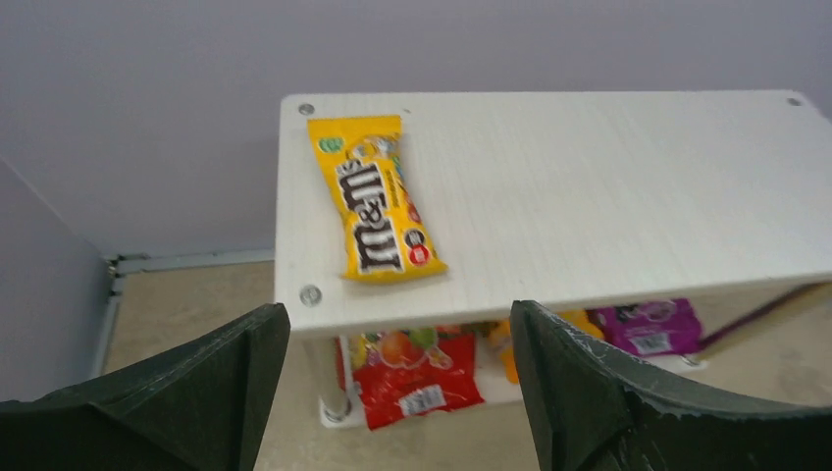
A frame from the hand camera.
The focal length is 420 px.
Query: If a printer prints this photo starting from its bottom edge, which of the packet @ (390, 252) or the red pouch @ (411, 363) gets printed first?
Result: the red pouch
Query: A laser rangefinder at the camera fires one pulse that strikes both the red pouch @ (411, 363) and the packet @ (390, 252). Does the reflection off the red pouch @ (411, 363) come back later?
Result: yes
